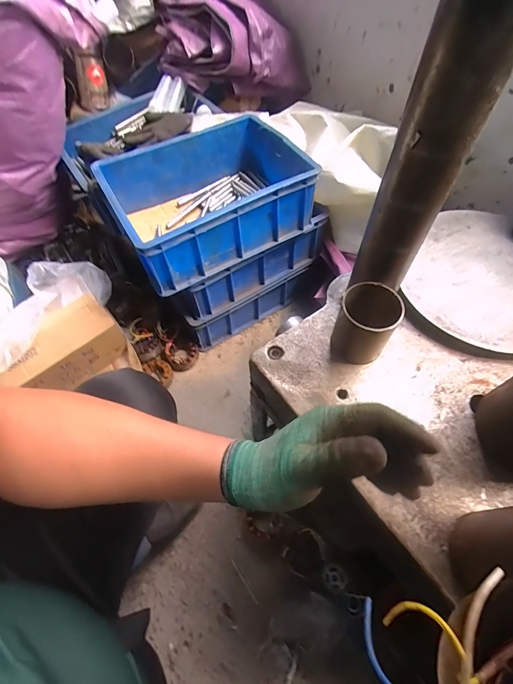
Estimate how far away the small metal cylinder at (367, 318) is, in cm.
43.8
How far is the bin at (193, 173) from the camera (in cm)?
76.9
